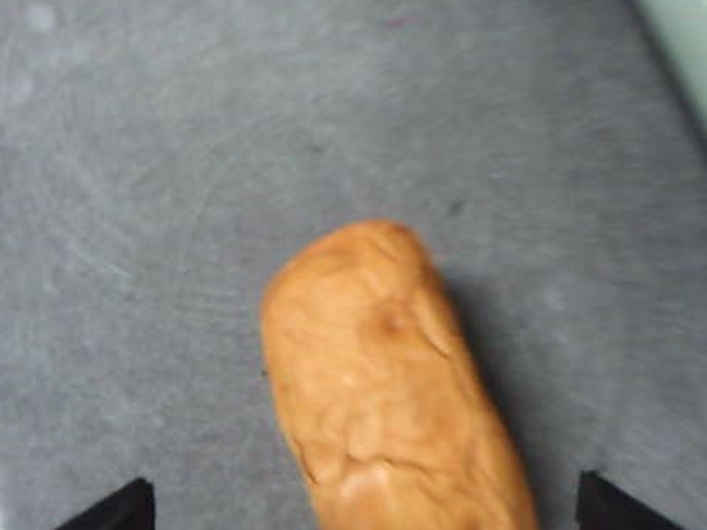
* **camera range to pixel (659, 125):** 23.5 cm
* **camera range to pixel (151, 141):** 24.0 cm
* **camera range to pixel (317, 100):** 24.3 cm
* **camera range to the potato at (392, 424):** 15.5 cm
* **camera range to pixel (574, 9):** 25.3 cm
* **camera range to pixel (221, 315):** 21.7 cm
